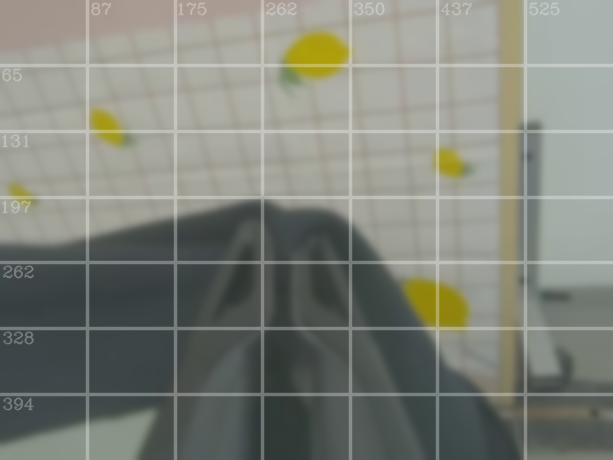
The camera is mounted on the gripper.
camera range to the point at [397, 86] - 603mm
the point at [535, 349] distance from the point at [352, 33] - 529mm
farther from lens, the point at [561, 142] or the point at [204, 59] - The point at [561, 142]
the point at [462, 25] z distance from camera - 559mm
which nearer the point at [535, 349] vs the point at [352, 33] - The point at [352, 33]
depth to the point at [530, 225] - 854mm
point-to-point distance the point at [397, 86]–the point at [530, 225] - 371mm
